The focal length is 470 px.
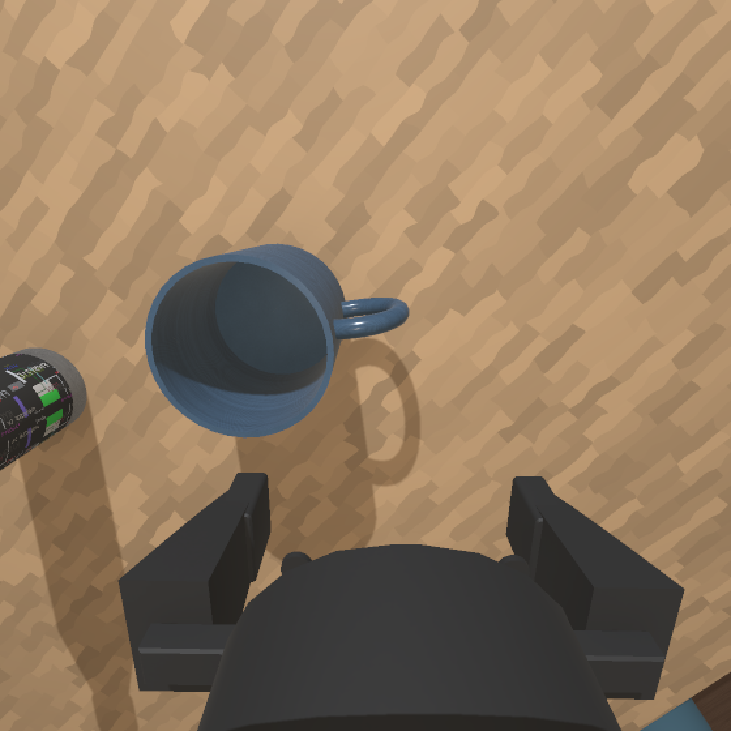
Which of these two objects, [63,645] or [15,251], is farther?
[63,645]

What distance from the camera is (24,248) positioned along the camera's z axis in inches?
11.44

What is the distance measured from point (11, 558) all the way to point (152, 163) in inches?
12.34

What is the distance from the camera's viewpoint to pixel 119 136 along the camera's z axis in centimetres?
27.0

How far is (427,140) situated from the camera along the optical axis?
26.7 cm

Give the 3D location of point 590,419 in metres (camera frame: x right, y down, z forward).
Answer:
(0.150, 0.036, 0.315)

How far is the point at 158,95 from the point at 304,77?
0.272ft

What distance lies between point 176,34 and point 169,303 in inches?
6.11

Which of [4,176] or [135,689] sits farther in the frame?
[135,689]

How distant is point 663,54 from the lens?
25.2 centimetres

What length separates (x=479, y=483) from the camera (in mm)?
331

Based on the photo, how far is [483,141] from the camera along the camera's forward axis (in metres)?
0.267

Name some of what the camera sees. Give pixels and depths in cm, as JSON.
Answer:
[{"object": "mug", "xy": [255, 337], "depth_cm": 30.0}]

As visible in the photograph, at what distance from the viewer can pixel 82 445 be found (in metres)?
0.330

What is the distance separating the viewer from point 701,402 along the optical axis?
31.0cm

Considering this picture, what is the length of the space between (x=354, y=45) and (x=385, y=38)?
0.017m

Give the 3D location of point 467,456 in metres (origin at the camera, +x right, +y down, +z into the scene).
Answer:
(0.071, 0.063, 0.325)

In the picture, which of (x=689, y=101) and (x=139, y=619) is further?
(x=689, y=101)
